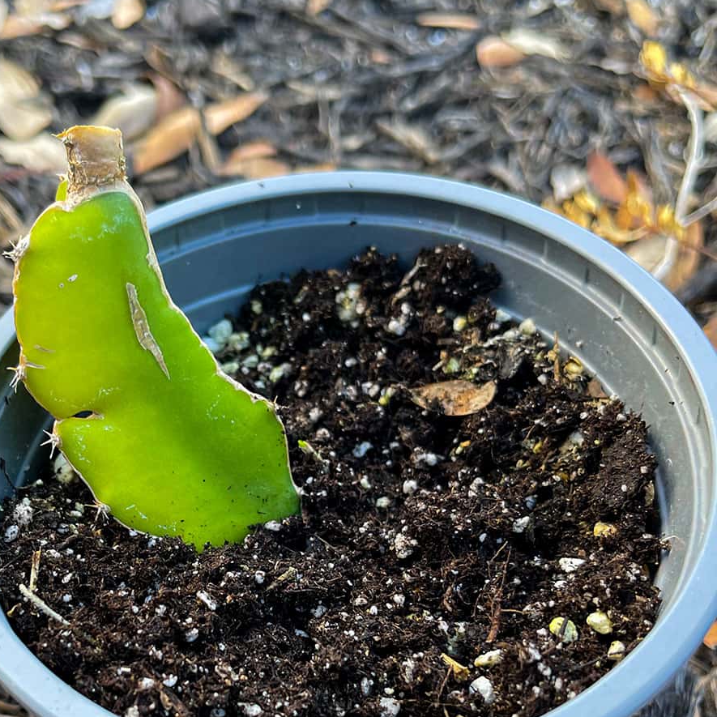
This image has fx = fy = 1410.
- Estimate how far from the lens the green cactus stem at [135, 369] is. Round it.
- 29 centimetres
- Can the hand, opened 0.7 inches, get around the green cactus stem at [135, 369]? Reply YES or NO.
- NO
